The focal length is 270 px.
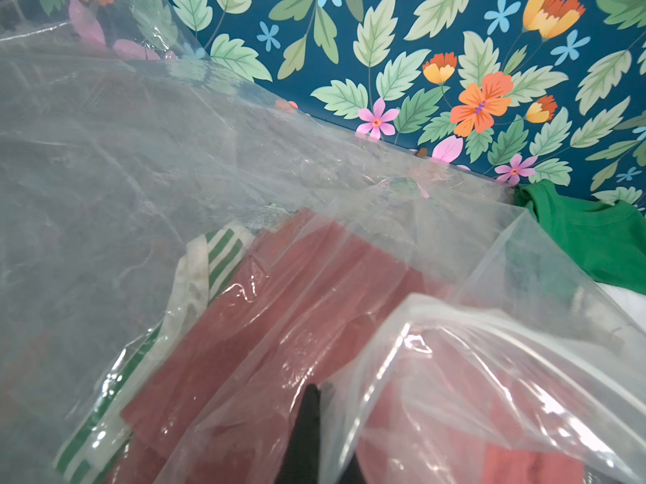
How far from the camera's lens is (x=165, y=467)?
12.6cm

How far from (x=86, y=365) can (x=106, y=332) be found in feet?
0.067

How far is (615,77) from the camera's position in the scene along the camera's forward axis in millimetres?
318

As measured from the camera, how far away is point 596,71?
1.035 feet

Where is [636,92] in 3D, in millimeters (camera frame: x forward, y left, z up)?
(327, -390, 175)

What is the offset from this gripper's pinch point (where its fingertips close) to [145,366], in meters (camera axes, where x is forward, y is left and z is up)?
(0.051, 0.097, -0.012)

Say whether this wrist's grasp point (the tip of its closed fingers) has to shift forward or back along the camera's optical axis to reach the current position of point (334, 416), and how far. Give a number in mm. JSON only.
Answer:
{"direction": "back", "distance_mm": 19}

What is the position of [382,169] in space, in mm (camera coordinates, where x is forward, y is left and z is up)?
(345, -76, 87)

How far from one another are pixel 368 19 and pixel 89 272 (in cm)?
35.5

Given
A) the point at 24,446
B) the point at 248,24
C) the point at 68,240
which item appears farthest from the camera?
the point at 248,24

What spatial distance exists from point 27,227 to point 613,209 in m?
0.701

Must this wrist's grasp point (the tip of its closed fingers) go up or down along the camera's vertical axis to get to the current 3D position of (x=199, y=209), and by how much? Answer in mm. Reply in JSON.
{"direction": "up", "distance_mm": 78}

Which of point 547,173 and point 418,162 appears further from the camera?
point 547,173

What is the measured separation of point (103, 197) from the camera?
233 mm

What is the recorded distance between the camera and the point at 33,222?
0.209 meters

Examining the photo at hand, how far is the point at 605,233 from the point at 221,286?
531 millimetres

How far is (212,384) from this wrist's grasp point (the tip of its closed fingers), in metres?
0.081

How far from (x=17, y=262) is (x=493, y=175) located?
0.562 meters

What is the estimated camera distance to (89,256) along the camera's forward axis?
0.207 meters

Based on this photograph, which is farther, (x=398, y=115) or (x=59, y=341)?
(x=398, y=115)

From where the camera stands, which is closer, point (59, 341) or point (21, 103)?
point (59, 341)

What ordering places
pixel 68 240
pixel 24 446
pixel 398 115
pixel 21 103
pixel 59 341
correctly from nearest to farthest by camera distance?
pixel 24 446 < pixel 59 341 < pixel 68 240 < pixel 21 103 < pixel 398 115

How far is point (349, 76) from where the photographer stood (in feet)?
1.144

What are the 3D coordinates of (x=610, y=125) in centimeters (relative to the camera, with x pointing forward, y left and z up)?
(36.0, -39.3, 15.0)

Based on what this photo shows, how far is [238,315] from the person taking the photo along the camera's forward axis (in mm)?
165

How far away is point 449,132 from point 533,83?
0.344 feet

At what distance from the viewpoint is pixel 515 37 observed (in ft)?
0.983
